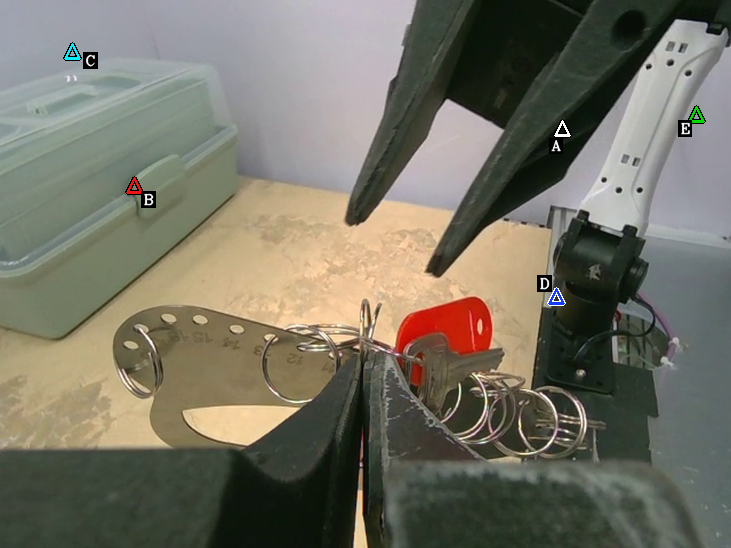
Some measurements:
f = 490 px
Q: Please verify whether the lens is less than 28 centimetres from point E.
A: nope
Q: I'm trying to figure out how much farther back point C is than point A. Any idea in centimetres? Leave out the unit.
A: 60.8
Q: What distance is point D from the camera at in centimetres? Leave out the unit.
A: 61.9
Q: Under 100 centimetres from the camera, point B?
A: yep
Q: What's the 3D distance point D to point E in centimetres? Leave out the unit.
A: 32.6
